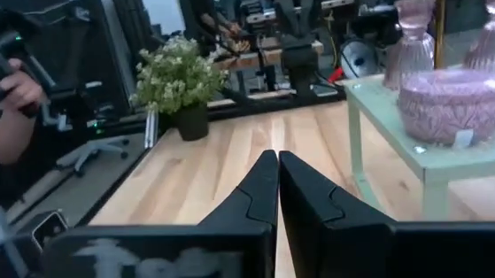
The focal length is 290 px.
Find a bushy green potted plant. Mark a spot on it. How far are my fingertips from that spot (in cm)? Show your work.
Where the fingertips would meet: at (282, 166), depth ≈ 10.9 cm
Bushy green potted plant: at (181, 80), depth ≈ 56.2 cm
Ahead = object depth − fingertip depth = 56.2 − 10.9 = 45.3 cm
Right of the fingertips ≈ -15.3 cm
Down from the fingertips ≈ -9.0 cm
Total distance = √(ahead² + right² + down²) = √(45.3² + (-15.3)² + (-9.0)²) = 48.7 cm
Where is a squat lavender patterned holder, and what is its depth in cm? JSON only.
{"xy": [452, 100], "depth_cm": 17.6}
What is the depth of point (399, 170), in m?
0.400
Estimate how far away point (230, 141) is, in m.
0.601
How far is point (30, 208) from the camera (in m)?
2.006
